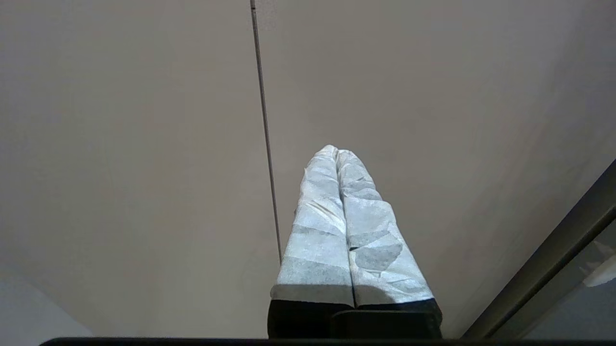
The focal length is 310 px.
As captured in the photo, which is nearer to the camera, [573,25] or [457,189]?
[573,25]

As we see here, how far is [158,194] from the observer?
1.583ft

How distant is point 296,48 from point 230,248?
1.246 ft

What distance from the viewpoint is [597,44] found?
0.427 meters

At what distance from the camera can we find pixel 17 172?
0.422m

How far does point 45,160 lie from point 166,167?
14.9 centimetres

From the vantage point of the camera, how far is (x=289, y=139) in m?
0.461

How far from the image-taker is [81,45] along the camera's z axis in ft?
1.120

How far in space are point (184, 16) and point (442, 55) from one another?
12.34 inches

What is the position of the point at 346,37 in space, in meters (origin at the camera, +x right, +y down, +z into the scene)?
(0.045, -0.169, 0.377)

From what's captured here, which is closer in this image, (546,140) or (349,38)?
(349,38)

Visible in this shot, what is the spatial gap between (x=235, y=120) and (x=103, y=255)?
1.168 feet

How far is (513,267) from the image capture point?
0.782 meters

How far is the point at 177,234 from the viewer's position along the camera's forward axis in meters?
0.542

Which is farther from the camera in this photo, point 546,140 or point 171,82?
point 546,140

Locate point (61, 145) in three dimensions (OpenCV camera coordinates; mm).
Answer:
(-322, -43, 408)

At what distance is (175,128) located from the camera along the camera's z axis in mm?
419

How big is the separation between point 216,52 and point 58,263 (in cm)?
47.2

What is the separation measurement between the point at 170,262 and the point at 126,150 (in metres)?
0.248

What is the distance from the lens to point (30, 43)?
33.4 cm

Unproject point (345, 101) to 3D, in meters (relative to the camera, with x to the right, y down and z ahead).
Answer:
(0.049, -0.106, 0.431)
